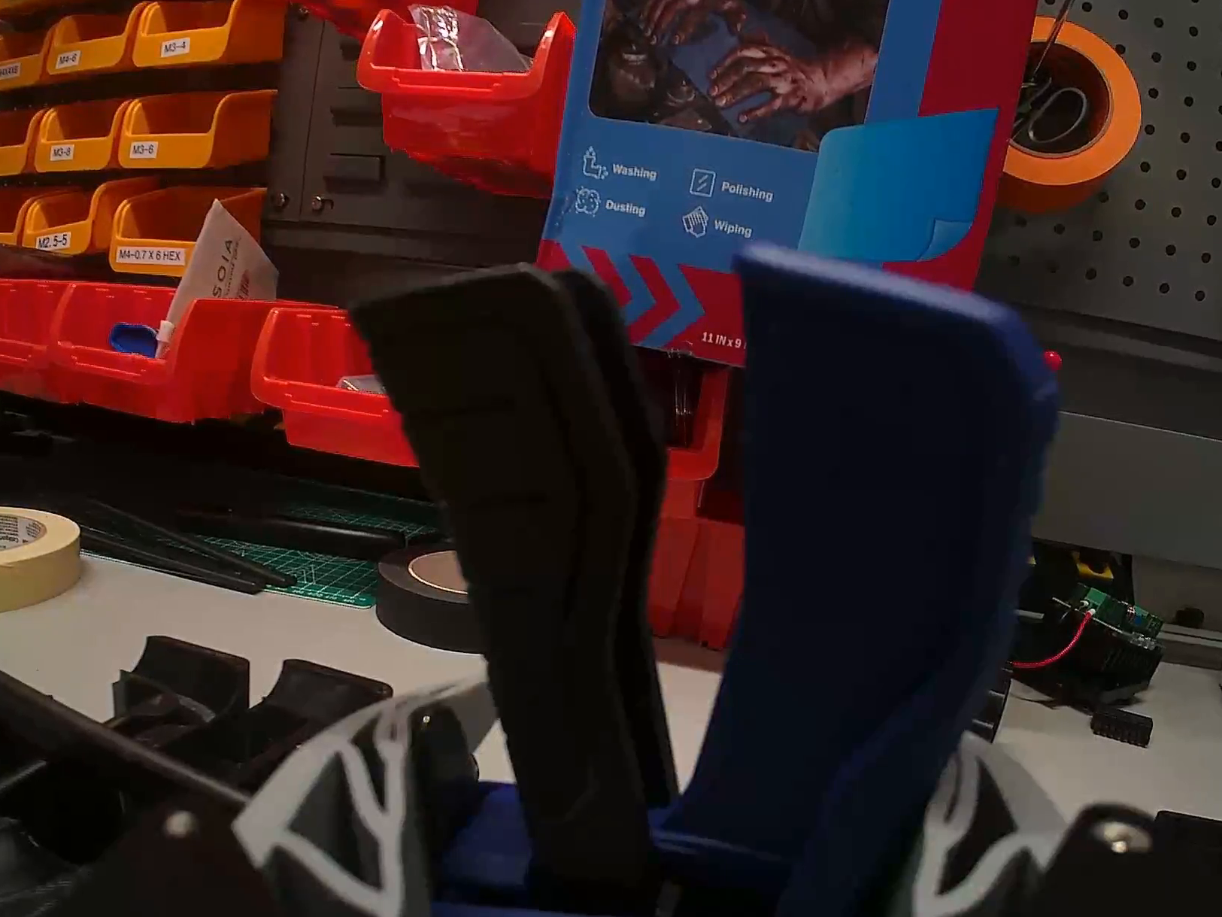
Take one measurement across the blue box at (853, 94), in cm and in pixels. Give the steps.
Real size ≈ 17.6 cm
Edge pixels: (578, 40), (1010, 126)
Size in the image = √((1010 − 578)² + (126 − 40)²) = 440 px
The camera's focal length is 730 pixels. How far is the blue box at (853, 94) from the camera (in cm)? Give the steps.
Depth = focal length × real size / size in the image = 730 × 17.6 / 440 = 29.2 cm
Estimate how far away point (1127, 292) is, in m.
0.446
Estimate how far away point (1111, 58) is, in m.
0.388
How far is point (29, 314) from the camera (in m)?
0.444
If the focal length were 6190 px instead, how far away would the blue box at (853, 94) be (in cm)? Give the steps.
Depth = focal length × real size / size in the image = 6190 × 17.6 / 440 = 247.6 cm
